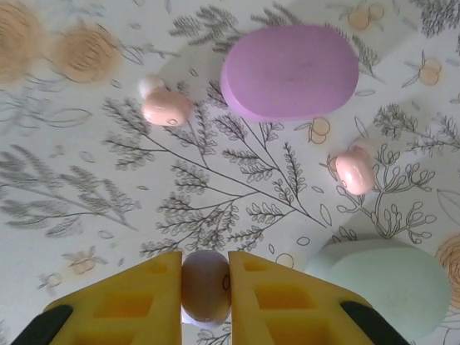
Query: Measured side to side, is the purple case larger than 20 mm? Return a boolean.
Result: true
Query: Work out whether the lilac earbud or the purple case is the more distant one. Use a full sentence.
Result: Between the purple case and the lilac earbud, the one that lies farther from the camera is the purple case.
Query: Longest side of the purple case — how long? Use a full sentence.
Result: From one end to the other, the purple case is roughly 60 mm.
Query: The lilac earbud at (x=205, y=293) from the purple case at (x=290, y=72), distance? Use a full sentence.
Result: The direct distance between the lilac earbud and the purple case works out to 93 mm.
